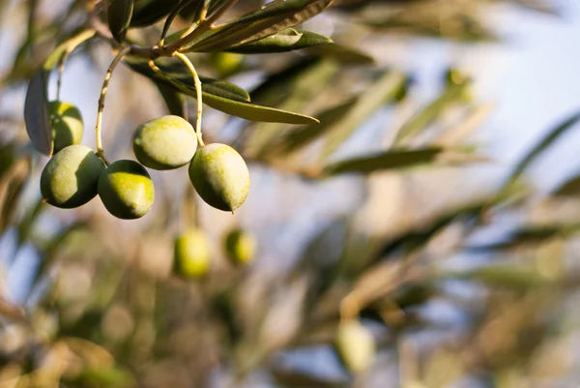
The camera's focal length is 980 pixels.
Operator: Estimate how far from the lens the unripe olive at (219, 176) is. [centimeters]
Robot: Approximately 29.7 centimeters.
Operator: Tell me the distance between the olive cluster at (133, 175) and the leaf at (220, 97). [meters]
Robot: Approximately 0.040 meters.
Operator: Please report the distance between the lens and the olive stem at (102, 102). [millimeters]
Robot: Approximately 322 millimeters.
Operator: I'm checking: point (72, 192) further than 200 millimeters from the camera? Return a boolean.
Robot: True
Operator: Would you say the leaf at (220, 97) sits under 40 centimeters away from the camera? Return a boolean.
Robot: True
